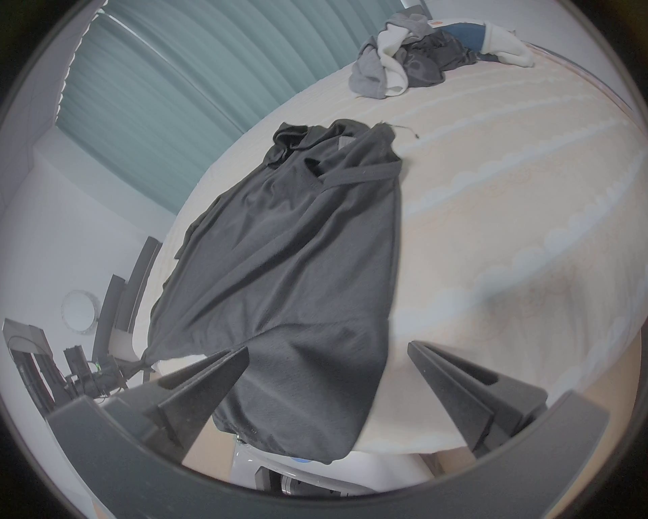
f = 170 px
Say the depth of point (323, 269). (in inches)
I'd estimate 5in.
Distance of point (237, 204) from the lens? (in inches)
Point (237, 204) sits about 12in away.
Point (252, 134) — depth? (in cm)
It's roughly 77cm from the lens.
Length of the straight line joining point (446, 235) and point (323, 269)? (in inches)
4in
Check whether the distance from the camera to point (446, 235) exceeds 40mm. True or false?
True.
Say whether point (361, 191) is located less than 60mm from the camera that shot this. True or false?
False.
